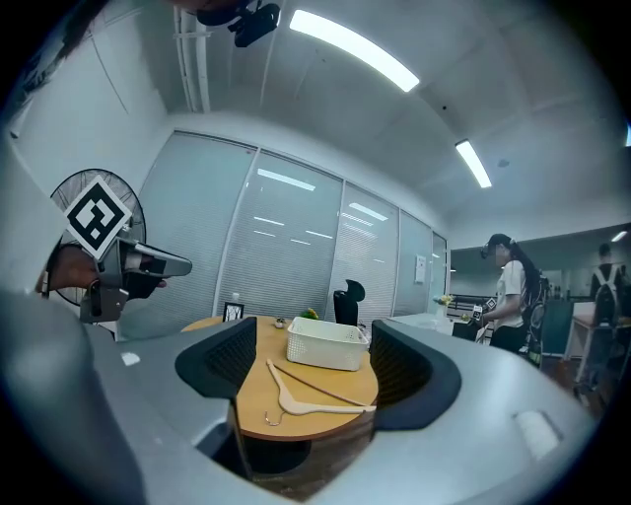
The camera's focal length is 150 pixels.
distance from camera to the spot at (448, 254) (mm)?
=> 2724 millimeters.
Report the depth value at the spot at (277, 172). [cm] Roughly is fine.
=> 148 centimeters.
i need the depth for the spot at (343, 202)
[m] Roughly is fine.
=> 1.73 meters.
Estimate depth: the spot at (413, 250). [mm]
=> 2166 millimeters.
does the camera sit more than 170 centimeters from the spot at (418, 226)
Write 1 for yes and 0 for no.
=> 1
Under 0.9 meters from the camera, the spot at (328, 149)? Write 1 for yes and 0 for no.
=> 0
